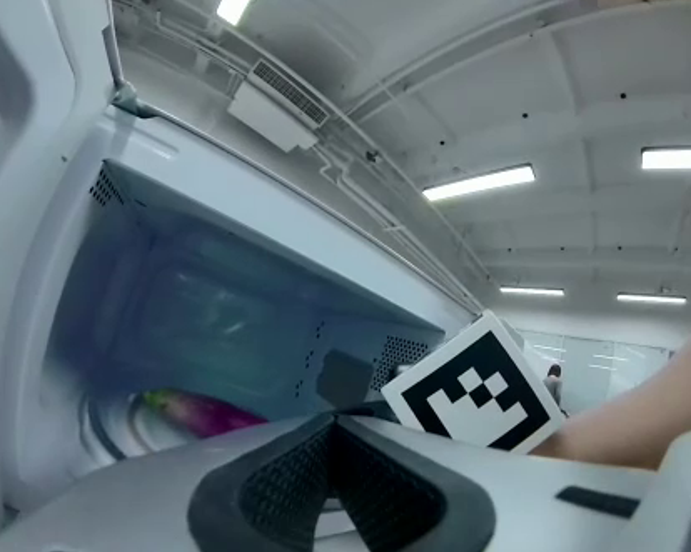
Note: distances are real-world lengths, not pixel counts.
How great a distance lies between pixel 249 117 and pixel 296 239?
3.081m

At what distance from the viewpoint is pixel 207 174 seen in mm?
127

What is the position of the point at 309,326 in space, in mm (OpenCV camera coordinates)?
(-62, 86, 424)

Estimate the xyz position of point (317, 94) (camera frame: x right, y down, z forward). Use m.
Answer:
(-0.241, -1.719, 2.117)

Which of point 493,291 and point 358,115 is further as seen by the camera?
point 493,291

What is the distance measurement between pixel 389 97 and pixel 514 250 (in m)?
3.998

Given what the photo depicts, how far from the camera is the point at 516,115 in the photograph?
2262mm

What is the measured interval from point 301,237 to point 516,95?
10.430 feet

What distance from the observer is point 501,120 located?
240.6cm

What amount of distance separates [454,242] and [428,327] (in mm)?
5207

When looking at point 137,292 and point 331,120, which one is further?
point 331,120

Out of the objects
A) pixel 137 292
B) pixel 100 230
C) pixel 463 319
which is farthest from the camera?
pixel 137 292

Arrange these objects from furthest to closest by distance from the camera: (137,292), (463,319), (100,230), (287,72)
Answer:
(287,72) > (137,292) > (463,319) > (100,230)

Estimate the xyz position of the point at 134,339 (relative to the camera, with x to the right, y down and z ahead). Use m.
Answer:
(-0.303, 0.086, 0.289)

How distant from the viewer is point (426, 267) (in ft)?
15.871

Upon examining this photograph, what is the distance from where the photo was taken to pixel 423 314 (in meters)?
0.225

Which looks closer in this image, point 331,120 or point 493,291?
point 331,120

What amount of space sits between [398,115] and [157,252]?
3317mm

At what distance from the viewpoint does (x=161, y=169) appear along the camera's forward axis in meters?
0.114

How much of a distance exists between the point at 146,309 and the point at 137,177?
0.277 m

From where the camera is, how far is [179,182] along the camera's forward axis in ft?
0.393

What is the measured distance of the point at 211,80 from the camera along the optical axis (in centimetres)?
231.8

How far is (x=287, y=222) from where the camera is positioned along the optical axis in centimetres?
15.5
